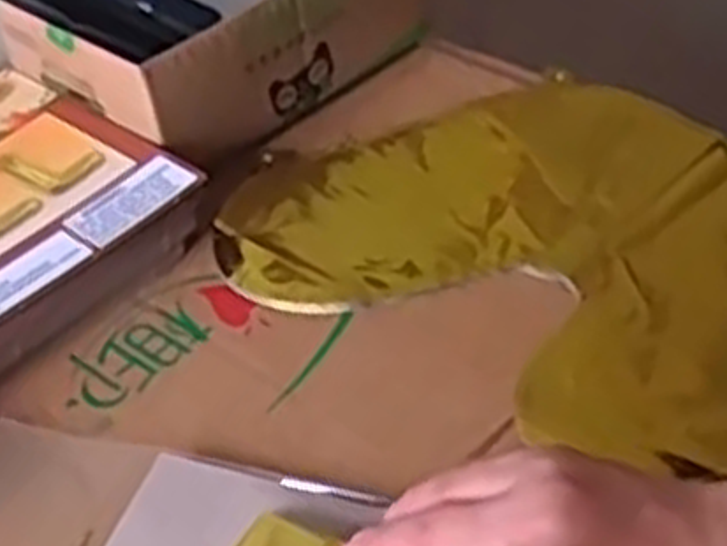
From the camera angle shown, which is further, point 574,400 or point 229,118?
point 229,118

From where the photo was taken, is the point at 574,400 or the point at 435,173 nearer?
the point at 574,400

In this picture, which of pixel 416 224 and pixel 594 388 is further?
pixel 416 224

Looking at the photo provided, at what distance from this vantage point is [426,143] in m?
0.66

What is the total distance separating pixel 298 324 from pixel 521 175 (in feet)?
0.43

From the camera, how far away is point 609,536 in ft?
1.22

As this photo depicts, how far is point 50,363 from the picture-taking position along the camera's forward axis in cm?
57.4

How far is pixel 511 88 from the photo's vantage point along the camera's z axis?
707mm

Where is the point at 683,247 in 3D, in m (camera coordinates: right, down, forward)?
(0.136, -0.011, 0.582)

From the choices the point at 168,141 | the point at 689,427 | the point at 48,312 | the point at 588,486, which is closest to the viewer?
the point at 588,486

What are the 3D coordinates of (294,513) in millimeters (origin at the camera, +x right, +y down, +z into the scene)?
(-25, 87, 481)

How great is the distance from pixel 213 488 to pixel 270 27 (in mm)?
254

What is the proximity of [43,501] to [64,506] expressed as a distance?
1.1 cm

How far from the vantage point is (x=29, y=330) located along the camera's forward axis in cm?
55.8

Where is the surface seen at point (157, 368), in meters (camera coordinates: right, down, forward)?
(-0.087, 0.041, 0.566)

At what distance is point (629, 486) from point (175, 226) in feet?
0.93

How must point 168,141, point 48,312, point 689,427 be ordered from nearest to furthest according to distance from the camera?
1. point 689,427
2. point 48,312
3. point 168,141

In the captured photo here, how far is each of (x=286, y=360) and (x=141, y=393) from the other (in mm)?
61

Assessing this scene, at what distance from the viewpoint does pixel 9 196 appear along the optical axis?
618 millimetres

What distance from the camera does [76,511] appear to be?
0.50m

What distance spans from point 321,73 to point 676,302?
0.764 feet

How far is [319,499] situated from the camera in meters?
0.48

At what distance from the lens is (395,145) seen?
668mm
